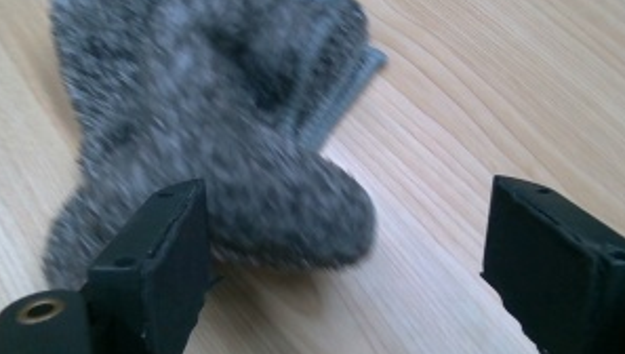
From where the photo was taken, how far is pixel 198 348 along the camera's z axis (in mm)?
147

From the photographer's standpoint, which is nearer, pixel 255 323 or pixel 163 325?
pixel 163 325

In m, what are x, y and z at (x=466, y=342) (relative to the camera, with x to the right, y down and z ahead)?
(0.055, 0.059, 0.164)

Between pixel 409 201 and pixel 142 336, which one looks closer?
pixel 142 336

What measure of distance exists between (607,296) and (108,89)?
17.0 centimetres

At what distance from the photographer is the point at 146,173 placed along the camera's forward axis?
121mm

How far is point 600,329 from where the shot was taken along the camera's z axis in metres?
0.069

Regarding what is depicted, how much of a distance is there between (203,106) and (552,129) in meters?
0.170

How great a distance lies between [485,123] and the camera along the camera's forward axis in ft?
0.706

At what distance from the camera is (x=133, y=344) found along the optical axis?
0.216ft

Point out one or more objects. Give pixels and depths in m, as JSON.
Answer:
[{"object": "sock", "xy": [213, 112], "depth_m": 0.140}]

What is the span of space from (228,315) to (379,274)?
0.057 meters

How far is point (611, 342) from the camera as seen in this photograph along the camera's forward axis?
0.069m

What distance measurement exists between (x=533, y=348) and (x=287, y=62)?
0.467 feet

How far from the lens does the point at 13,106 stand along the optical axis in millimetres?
178

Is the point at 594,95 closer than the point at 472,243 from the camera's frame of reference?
No

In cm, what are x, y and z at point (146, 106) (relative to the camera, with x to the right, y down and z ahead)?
(-5.0, -2.1, 13.7)

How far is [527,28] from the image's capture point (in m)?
0.256
